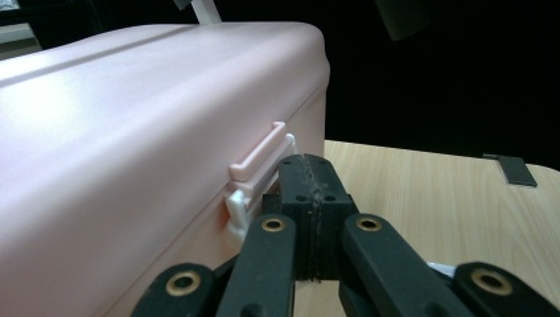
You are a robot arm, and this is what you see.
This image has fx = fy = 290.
Which is nearer in depth, pixel x=532, y=276 or pixel x=334, y=267? Reply in plain English.
=> Pretty sure it's pixel x=334, y=267.
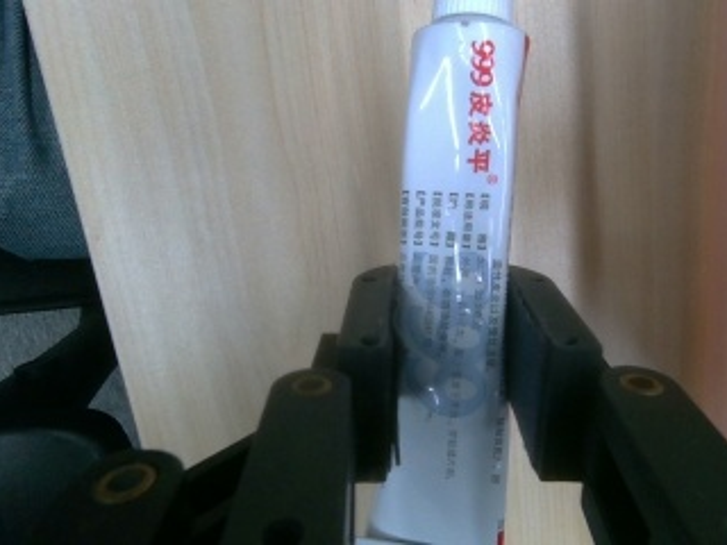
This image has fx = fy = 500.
Which is nearer in depth, pixel x=46, y=171 or the white ointment tube located at x=453, y=262? Reply in plain English.
=> Pretty sure it's the white ointment tube located at x=453, y=262.
